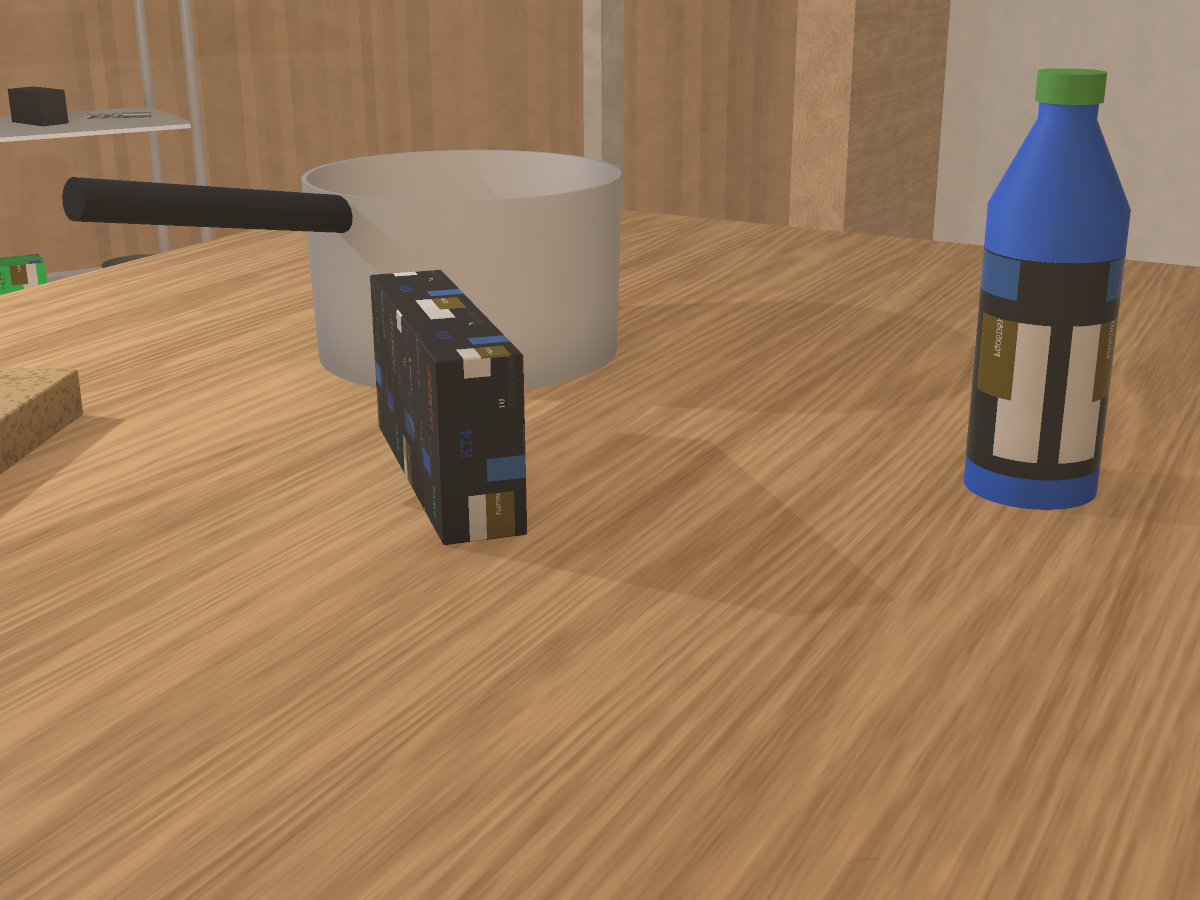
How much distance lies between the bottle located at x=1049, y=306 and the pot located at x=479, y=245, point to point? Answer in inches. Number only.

12.9

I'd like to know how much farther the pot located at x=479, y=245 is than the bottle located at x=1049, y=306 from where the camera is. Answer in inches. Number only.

6.8

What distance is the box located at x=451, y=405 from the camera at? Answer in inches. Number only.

25.2

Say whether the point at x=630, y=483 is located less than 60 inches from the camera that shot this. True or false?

True.

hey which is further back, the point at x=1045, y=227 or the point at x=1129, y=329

point at x=1129, y=329

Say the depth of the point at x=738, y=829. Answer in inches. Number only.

17.9

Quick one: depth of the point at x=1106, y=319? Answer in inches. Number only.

26.5

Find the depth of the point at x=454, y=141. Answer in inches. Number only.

151.8

